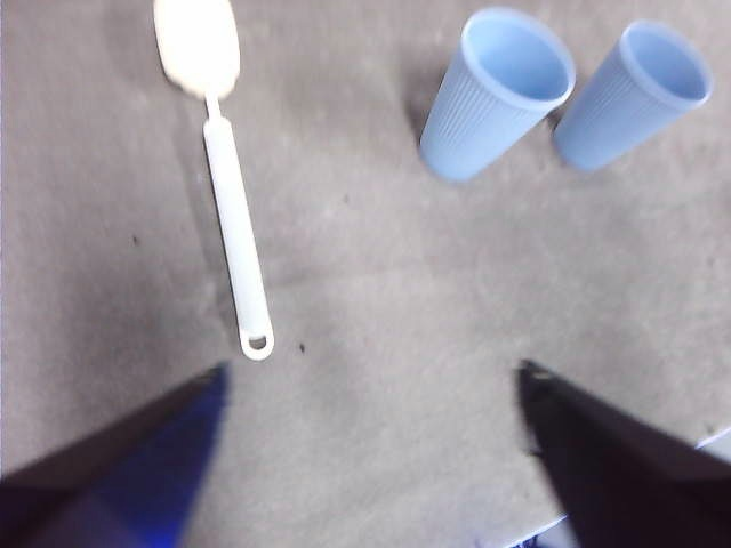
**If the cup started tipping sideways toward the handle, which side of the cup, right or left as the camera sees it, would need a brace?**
left

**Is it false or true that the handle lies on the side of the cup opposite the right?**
true

